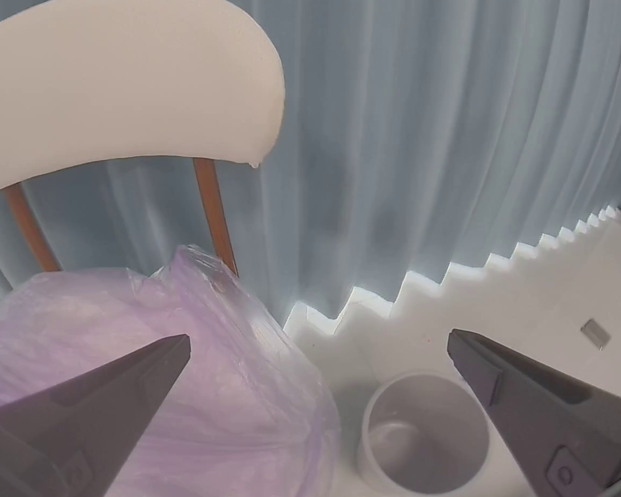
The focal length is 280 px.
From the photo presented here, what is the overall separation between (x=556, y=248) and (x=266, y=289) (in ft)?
4.880

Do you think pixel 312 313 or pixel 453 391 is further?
pixel 312 313

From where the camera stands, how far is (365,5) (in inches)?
14.58

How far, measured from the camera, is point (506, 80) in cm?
50.9

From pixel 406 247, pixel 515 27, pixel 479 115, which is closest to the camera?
pixel 515 27

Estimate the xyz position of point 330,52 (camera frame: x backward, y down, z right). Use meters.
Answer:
(-0.444, -0.368, 0.037)

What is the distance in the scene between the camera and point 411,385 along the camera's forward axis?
582 millimetres

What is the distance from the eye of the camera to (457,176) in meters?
0.784

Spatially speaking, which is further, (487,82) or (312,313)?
(312,313)

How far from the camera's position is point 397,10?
15.73 inches

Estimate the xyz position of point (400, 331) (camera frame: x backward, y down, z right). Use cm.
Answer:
(-94.8, 29.5, 31.3)

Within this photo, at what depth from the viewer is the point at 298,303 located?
1062 millimetres

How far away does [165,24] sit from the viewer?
20.6 centimetres

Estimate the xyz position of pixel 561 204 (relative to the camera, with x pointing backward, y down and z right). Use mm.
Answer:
(-988, -154, 1151)

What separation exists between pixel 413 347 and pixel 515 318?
43.5cm

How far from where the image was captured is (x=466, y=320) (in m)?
0.944

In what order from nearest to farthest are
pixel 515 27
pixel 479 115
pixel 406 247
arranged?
1. pixel 515 27
2. pixel 479 115
3. pixel 406 247

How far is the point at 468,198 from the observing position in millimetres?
808

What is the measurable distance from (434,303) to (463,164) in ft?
1.777

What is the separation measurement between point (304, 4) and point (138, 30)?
33.9 centimetres

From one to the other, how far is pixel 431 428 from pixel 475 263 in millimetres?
774

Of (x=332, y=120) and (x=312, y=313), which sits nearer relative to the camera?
(x=332, y=120)

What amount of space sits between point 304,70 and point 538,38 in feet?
1.991
